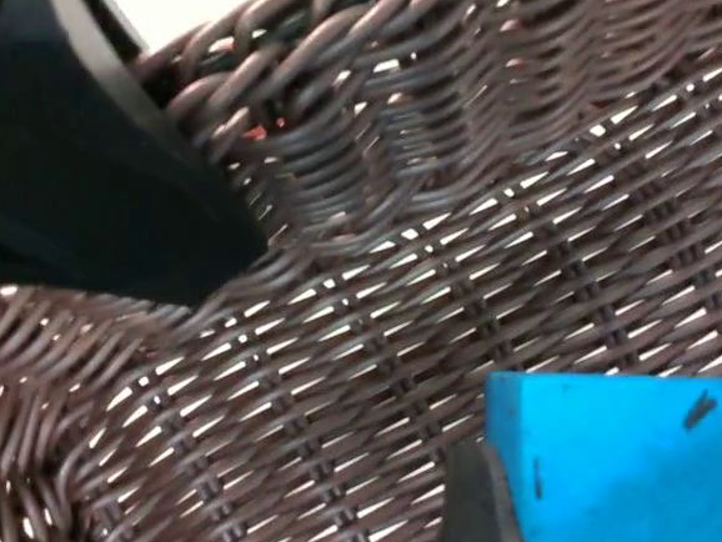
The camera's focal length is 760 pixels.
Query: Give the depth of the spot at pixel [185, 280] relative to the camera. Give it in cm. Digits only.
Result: 13.0
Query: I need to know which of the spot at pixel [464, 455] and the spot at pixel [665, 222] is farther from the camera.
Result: spot at pixel [665, 222]
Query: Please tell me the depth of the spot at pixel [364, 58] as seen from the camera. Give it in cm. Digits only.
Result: 13.3
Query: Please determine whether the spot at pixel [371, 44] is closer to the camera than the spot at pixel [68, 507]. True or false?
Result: true
